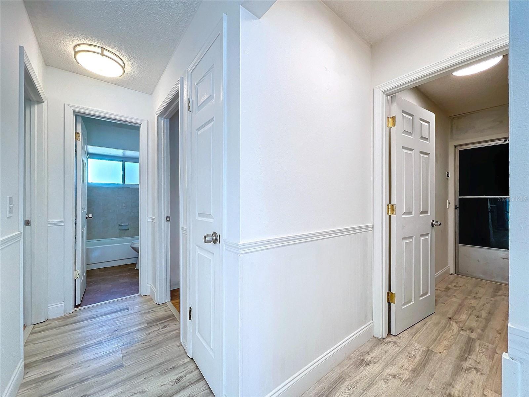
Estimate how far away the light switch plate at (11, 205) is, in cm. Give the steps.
Edges: (11, 196), (10, 217)
True size: about 12.2 cm
Apparent size = sqrt((11 - 10)^2 + (217 - 196)^2) = 21 px
Focal length: about 230 px
Distance from the camera = focal length * true size / apparent size = 230 * 12.2 / 21 = 133.6 cm
